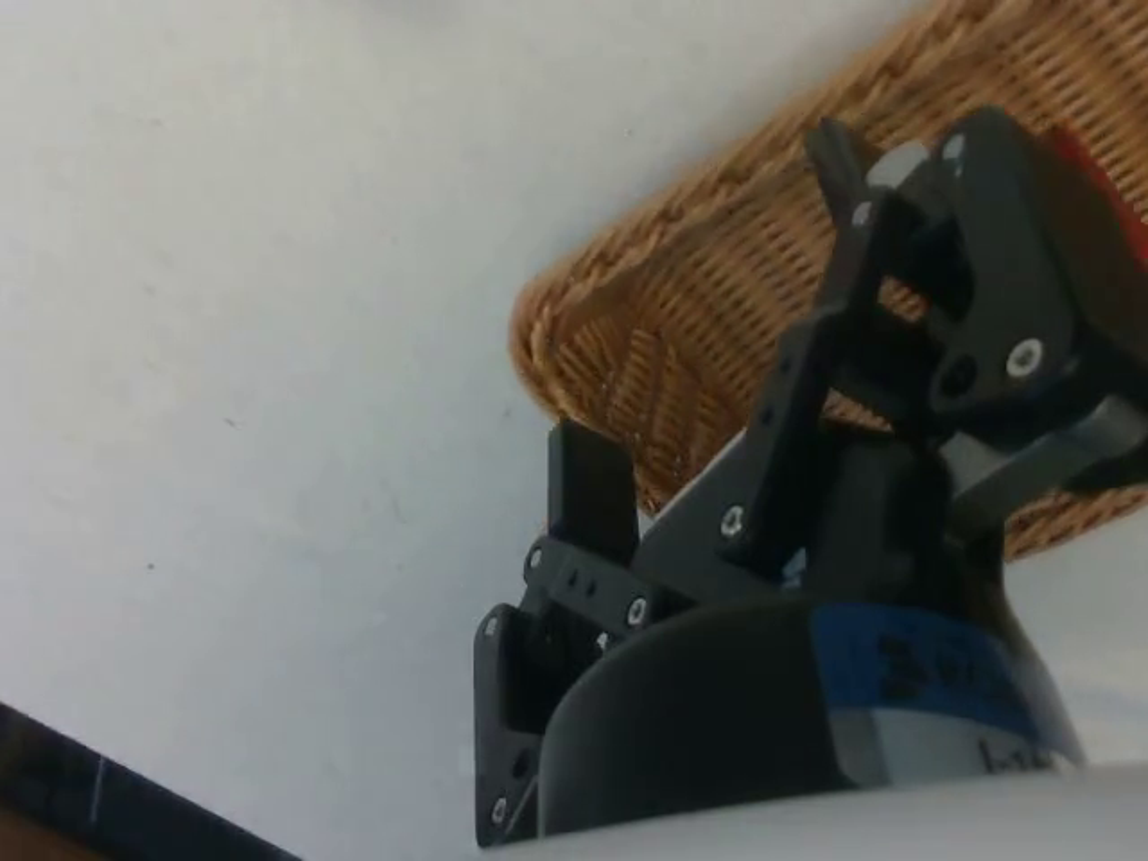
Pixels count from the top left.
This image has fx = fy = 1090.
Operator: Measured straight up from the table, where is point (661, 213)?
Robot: It's 2.3 inches up.
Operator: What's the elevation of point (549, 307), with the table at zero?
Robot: Its height is 2.4 inches.
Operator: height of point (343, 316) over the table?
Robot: Its height is 0.0 inches.
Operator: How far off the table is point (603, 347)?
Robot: It's 1.5 inches up.
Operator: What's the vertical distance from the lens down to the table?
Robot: It's 14.1 inches up.
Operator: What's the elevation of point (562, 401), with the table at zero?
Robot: Its height is 2.5 inches.
